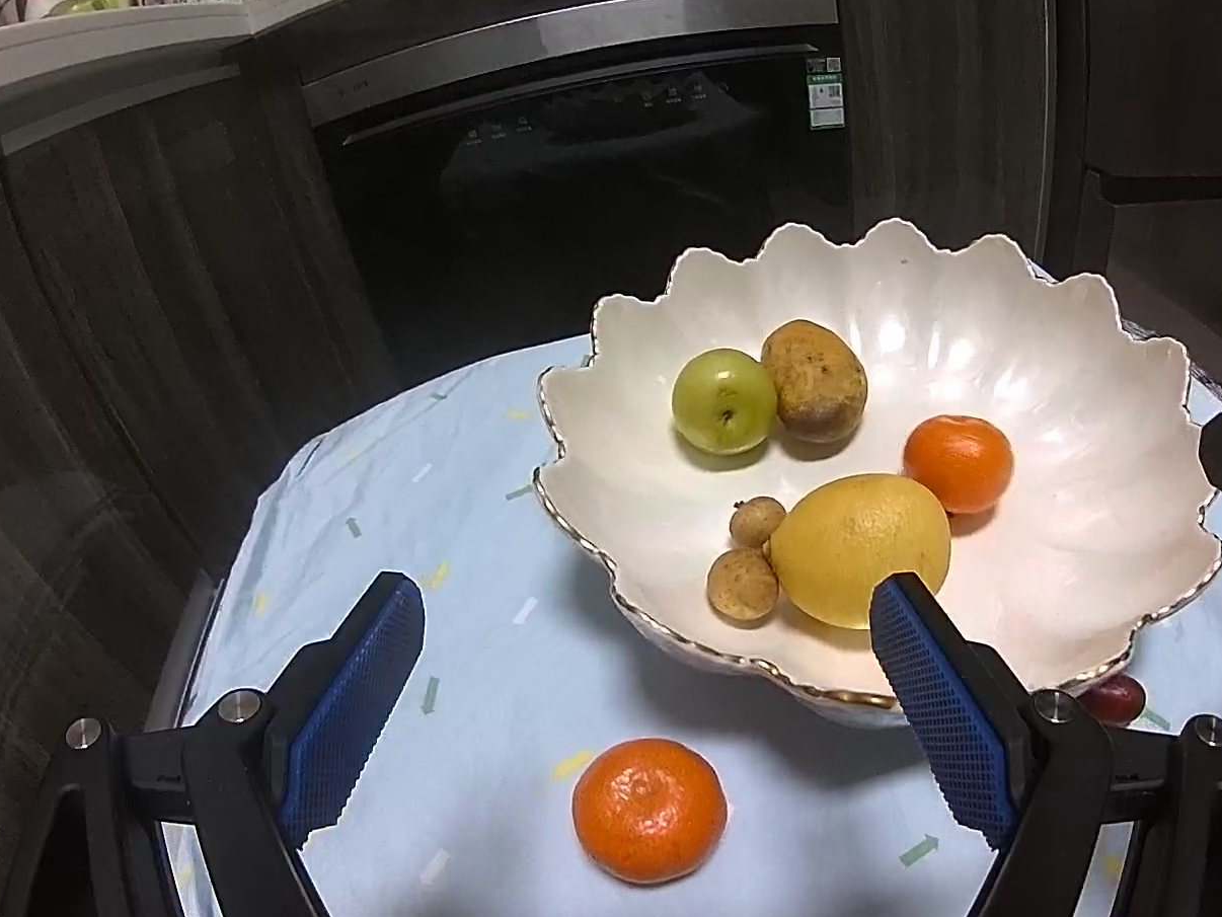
Prompt: Which way across the photo must the yellow lemon be dragged so that it reaches the pale blue cloth located at (471, 533)? Answer right or left.
Response: left

Prompt: Moving the yellow lemon toward the green apple: up or down, as seen in the picture?
Response: up

Prompt: Which side of the image would the pale blue cloth located at (471, 533) move toward on its way to the green apple, the left or the right?
Response: right

Prompt: left or right: which way does the yellow lemon go to reach the white scalloped bowl located at (1089, 432)?
Response: right

Prompt: in the frame, does the brown mango sit left or right of the white scalloped bowl located at (1089, 432)?
Response: left

Prompt: So if the yellow lemon located at (859, 548) were to go to where the tangerine located at (958, 464) is, what's that move in the camera's left/right, up/down and forward/back? Measure in m. No need to be exact. Positive means right and up and forward.
Response: +0.05, +0.02, +0.04

